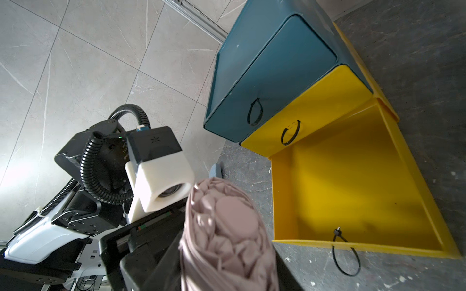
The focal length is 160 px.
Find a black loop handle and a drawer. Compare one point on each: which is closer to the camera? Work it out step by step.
Black loop handle: at (254, 123), depth ≈ 22.9 cm
Drawer: at (338, 93), depth ≈ 20.0 cm
Compare the depths: 20.0 < 22.9
Answer: drawer
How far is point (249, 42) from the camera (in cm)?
21.5
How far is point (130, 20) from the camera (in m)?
0.606
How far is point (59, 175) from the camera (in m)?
0.591
